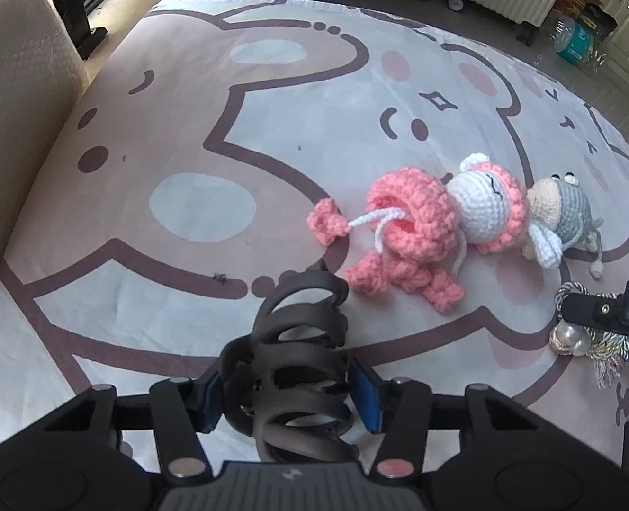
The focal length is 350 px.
> How far into the scene is the surface at (462,409), counting from the camera?
About 8.6 cm
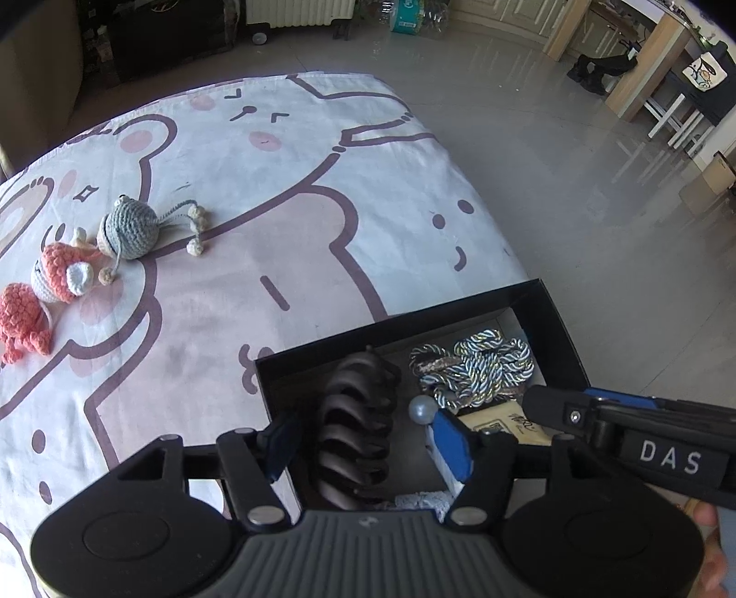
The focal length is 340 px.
> How far into the scene is the surface at (518,269), counting from the camera?
About 31.0 cm
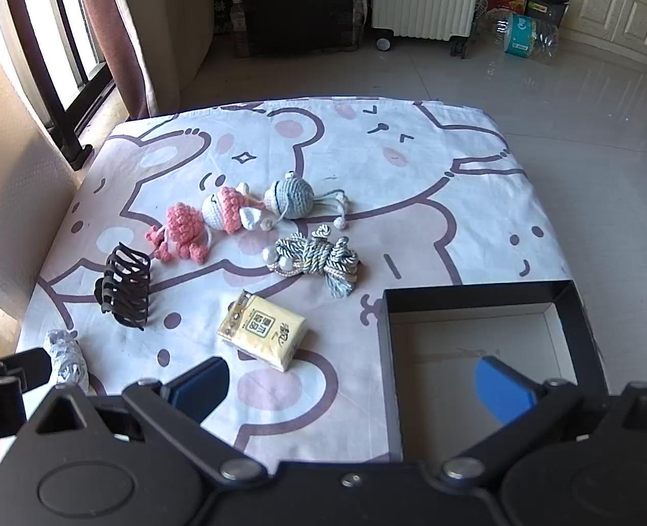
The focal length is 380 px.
> How far into the scene is the surface at (56,419), counting from the camera?
About 6.7 cm
